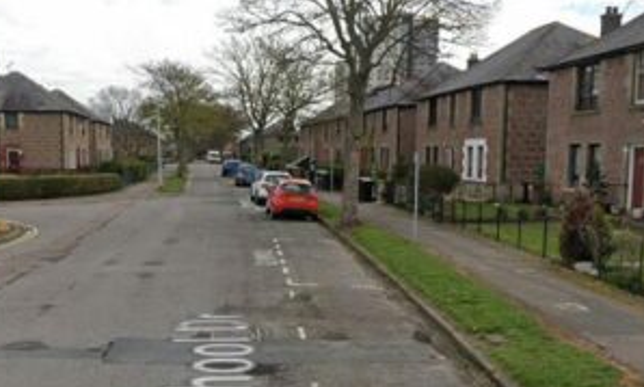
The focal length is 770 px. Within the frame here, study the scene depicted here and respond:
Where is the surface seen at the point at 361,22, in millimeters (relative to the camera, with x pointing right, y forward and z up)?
(1409, 27362, 5959)

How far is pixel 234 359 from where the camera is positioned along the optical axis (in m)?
8.92

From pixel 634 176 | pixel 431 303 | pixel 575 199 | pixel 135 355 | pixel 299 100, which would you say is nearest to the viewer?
pixel 135 355

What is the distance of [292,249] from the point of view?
20704 mm

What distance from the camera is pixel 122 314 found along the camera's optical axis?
11496 mm

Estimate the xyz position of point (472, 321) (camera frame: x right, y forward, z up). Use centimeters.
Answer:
(212, 1073, -181)

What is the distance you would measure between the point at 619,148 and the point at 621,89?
2029 millimetres

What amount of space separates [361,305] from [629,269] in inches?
217

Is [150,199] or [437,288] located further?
[150,199]

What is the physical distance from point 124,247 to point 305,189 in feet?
35.7

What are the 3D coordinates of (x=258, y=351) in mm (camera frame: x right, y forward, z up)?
(-786, 9372, -1952)

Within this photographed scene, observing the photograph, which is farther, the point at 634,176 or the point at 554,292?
the point at 634,176

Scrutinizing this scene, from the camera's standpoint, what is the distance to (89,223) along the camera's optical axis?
91.2ft

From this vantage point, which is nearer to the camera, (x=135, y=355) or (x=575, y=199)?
(x=135, y=355)

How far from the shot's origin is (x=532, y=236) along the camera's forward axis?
23.3 metres

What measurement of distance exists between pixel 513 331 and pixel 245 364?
3705mm

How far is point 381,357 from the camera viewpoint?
9.27 metres

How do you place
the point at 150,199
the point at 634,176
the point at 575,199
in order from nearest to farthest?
the point at 575,199
the point at 634,176
the point at 150,199

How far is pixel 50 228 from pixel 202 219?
19.2ft

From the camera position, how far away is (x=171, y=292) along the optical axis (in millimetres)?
13438

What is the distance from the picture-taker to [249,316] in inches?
452

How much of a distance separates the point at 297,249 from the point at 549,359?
41.3 ft

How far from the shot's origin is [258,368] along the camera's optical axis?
8.58m
